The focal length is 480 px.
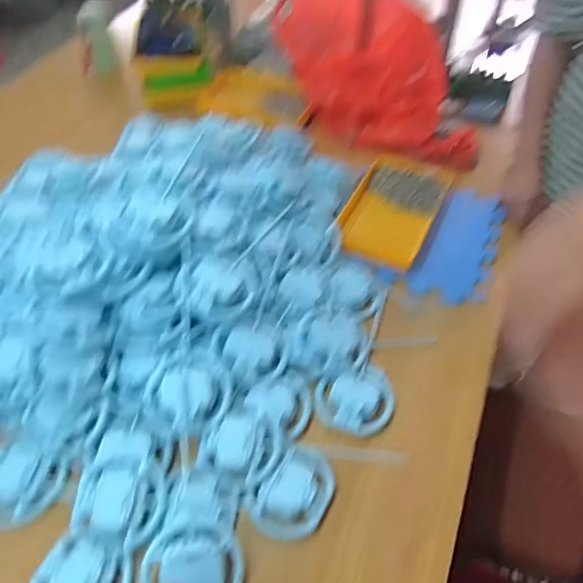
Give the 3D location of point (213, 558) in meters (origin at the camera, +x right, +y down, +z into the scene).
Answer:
(-0.082, 0.283, 0.497)

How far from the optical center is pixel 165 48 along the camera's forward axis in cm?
118.8

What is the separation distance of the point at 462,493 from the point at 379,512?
104 mm

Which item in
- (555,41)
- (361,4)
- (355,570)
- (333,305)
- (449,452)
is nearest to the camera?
(355,570)

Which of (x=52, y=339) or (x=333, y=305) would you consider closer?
(x=52, y=339)

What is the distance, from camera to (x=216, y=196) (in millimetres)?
763

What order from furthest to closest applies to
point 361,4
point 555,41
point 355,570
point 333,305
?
point 361,4 → point 555,41 → point 333,305 → point 355,570

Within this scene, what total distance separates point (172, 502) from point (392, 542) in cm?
25.7

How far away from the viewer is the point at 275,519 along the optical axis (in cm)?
54.5

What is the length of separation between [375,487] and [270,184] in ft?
1.61

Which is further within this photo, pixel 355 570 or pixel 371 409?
pixel 371 409

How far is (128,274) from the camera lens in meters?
0.65

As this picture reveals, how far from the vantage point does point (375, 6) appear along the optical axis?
1.04m

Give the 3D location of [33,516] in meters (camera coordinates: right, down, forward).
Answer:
(-0.299, 0.261, 0.553)

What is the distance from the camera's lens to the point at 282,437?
23.30 inches

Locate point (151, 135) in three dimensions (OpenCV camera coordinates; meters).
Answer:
(-0.297, -0.331, 1.062)

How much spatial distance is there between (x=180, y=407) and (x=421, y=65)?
0.88m

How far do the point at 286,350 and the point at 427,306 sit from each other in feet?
0.75

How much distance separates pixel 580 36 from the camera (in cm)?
81.7

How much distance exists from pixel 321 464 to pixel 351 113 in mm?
794

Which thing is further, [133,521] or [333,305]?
[333,305]

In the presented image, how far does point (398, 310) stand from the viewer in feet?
2.43

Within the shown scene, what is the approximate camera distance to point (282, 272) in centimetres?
73.3
